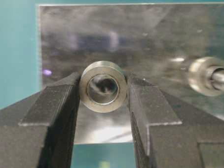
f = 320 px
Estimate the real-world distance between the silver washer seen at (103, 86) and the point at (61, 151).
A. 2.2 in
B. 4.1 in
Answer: A
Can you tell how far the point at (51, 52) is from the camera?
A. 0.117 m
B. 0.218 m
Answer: B
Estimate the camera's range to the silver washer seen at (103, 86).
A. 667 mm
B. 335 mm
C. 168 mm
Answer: C
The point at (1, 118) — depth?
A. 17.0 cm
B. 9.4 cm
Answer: B
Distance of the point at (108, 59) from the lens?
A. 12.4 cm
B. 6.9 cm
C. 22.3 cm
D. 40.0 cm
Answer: C
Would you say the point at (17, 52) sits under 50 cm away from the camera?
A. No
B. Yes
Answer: B
